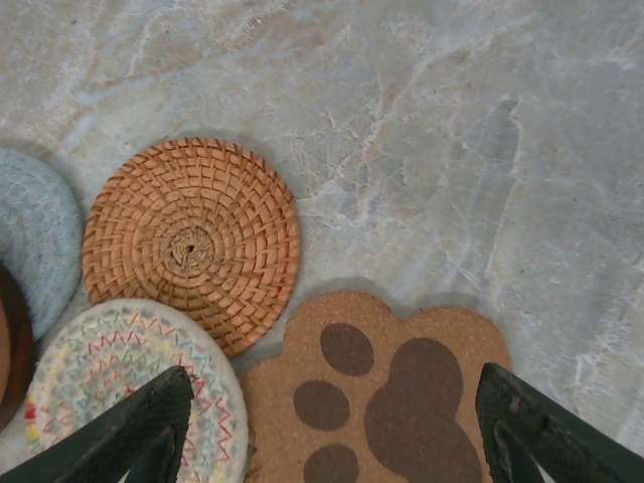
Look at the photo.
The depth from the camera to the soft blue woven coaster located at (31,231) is 0.193 m.
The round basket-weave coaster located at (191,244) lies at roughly 0.183 m from the camera.
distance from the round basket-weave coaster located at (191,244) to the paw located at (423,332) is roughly 0.111 m
